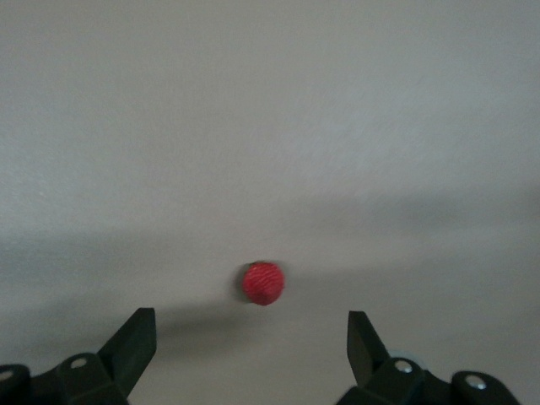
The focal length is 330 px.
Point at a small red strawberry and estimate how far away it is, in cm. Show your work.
Position in the image: (263, 283)
Edge pixels: (263, 261), (263, 305)
Size in the image = 305 − 261 = 44 px
Real size ≈ 3.1 cm
Distance from the camera = focal length × real size / size in the image = 330 × 3.1 / 44 = 23.2 cm
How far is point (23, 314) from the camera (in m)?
0.23
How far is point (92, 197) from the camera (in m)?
0.23
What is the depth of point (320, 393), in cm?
26.5
